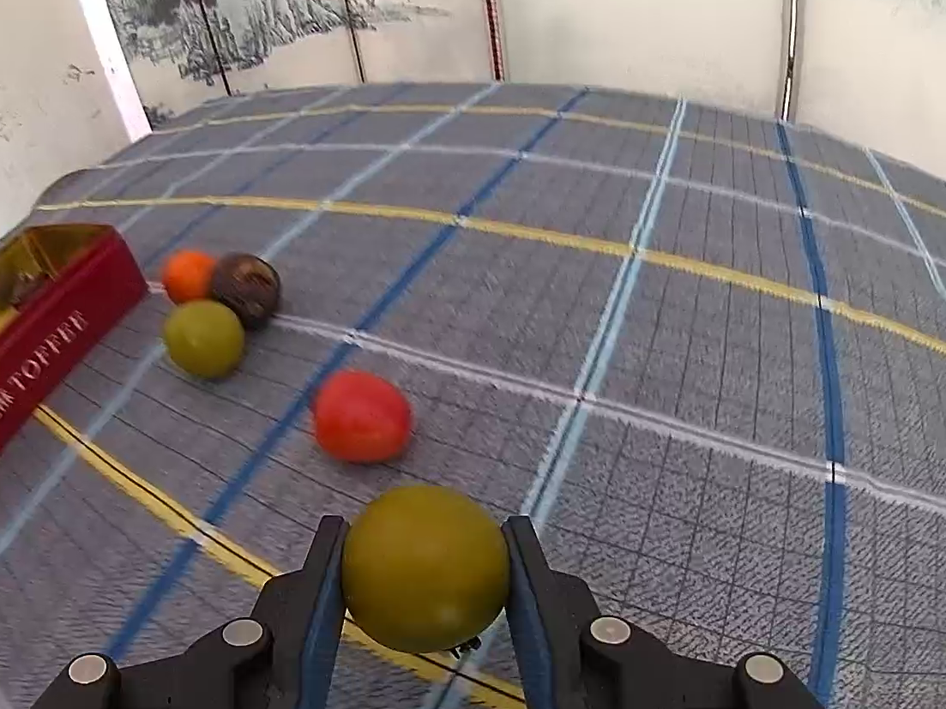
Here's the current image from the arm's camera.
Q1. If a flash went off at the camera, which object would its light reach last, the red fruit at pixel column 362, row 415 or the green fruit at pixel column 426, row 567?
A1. the red fruit

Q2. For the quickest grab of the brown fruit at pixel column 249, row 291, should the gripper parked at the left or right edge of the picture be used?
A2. left

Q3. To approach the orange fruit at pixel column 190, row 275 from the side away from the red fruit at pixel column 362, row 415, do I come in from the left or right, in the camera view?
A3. left

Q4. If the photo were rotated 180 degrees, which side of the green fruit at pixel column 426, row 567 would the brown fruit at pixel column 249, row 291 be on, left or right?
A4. right

